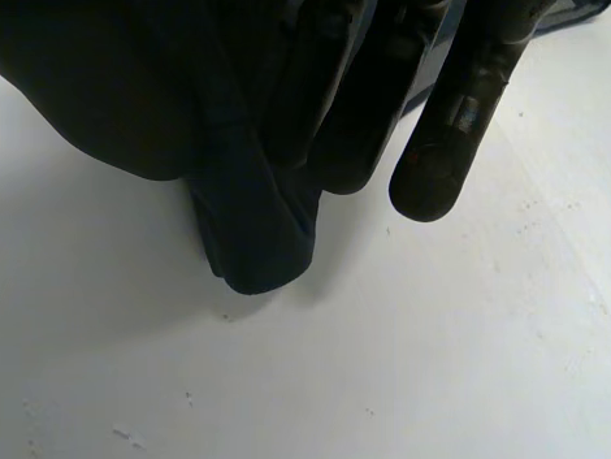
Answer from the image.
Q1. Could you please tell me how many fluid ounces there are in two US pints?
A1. There are 32 US fluid ounces in two US pints.

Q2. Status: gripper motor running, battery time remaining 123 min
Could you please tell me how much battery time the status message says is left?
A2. 123 min

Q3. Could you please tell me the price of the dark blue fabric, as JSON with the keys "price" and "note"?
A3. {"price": null, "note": "The price can't be told from the photo."}

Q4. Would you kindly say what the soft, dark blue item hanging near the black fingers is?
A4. A piece of cloth

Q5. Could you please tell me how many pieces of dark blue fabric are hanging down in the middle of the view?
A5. One

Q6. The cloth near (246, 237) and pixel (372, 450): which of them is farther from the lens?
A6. pixel (372, 450)

